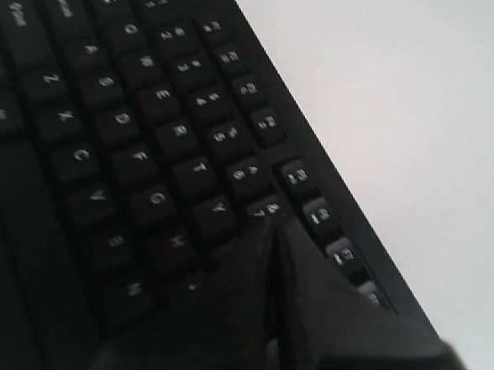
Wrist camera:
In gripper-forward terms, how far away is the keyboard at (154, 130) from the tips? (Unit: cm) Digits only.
6.2
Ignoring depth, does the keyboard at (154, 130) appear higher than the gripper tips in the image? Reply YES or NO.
YES.
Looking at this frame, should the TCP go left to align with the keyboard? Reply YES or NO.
YES.
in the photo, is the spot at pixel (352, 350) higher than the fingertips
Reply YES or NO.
NO.
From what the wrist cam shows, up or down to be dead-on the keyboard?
up
